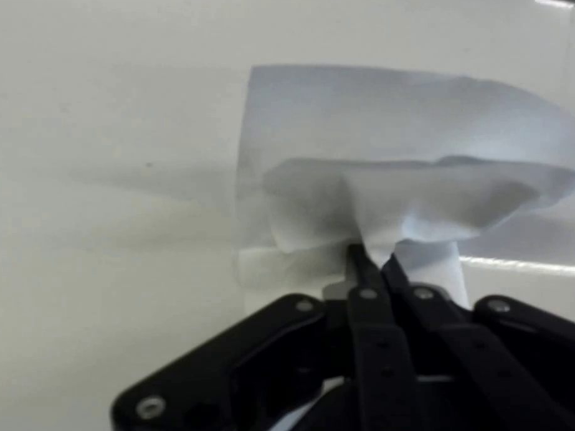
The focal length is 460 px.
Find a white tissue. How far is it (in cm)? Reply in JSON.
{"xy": [393, 157], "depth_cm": 15.6}
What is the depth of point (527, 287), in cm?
18.8
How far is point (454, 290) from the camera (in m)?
0.177
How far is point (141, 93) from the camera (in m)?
0.158
